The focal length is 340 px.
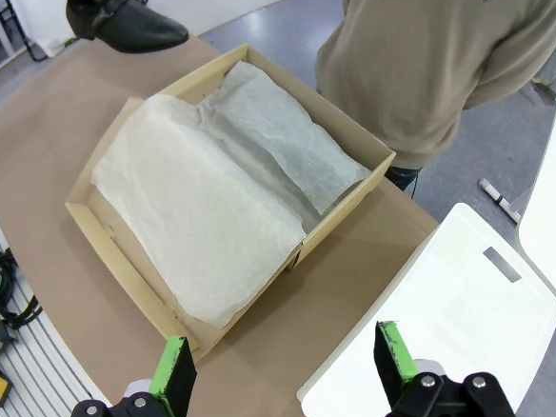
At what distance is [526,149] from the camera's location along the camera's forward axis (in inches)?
76.01

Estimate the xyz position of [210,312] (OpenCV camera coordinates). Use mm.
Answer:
(-92, 142, 452)

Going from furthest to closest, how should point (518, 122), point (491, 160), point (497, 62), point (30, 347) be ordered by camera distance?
1. point (518, 122)
2. point (491, 160)
3. point (30, 347)
4. point (497, 62)

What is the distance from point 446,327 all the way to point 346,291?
182 mm

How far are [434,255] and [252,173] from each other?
0.324 metres

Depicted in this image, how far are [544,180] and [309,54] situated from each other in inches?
68.43

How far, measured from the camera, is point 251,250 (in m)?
0.429

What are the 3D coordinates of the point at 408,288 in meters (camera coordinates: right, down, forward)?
(0.210, 0.128, 0.516)

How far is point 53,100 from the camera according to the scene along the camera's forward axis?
64.3cm

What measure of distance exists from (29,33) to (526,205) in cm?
285.5

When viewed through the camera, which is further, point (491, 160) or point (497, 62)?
point (491, 160)

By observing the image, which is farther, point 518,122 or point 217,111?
point 518,122

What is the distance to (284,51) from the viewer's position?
2076mm

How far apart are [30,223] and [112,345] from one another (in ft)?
0.916

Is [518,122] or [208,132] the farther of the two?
[518,122]

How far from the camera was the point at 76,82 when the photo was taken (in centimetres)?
67.0

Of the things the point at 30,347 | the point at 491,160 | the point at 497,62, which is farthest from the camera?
the point at 491,160

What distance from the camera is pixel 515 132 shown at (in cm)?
198.8

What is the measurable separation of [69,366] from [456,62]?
887mm

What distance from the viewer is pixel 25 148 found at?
58.3 centimetres

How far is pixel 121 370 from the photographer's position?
0.433 metres

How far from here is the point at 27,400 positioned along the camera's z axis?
0.487 meters

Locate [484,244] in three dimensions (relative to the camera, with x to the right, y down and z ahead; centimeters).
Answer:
(30.2, 5.0, 44.3)
